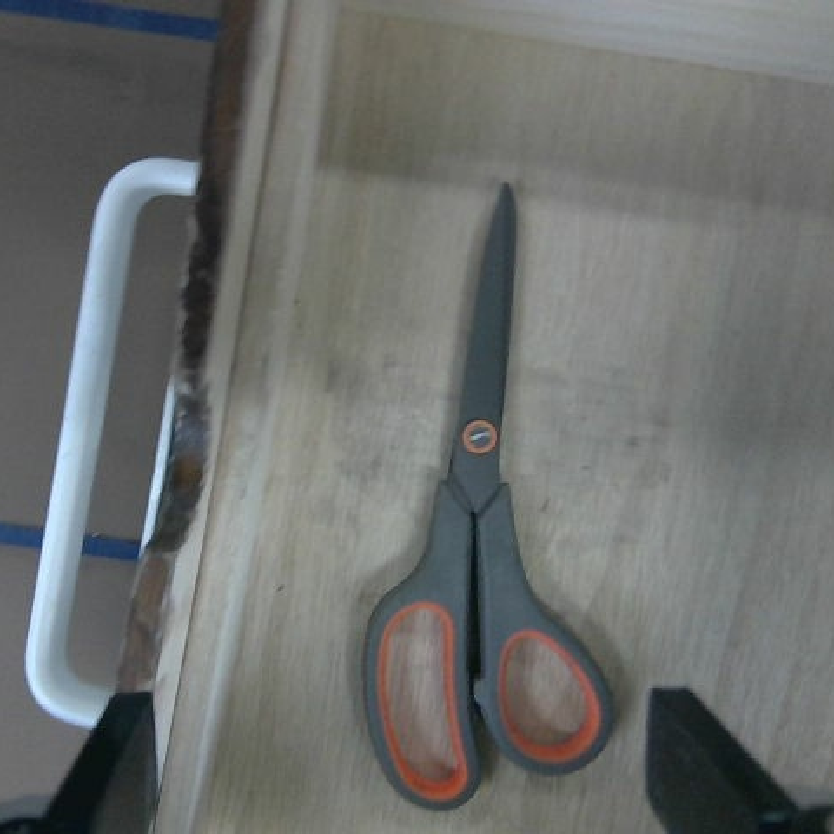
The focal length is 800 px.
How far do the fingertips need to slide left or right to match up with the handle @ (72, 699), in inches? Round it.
left: 3
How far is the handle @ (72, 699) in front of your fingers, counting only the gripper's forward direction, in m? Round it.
0.07
